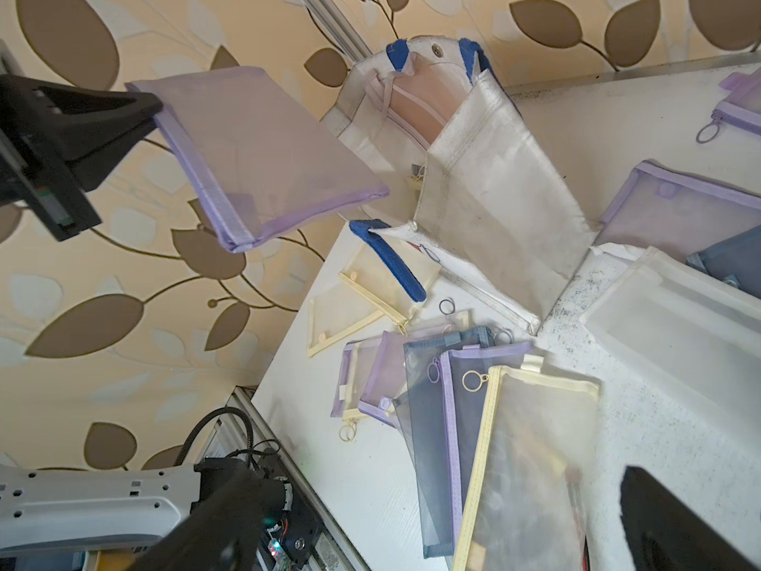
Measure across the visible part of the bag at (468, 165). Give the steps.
Real size ≈ 36.9 cm
Edge pixels: (343, 85), (590, 243)
Apparent size = √((590 − 343)² + (243 − 85)²) = 293 px
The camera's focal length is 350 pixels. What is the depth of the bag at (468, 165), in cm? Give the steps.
Distance = focal length × real size / apparent size = 350 × 36.9 / 293 = 44.1 cm
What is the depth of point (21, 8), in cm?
48.7
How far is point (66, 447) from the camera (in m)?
0.64
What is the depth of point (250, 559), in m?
0.09
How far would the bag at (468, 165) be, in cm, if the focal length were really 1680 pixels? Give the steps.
Distance = focal length × real size / apparent size = 1680 × 36.9 / 293 = 211.6 cm
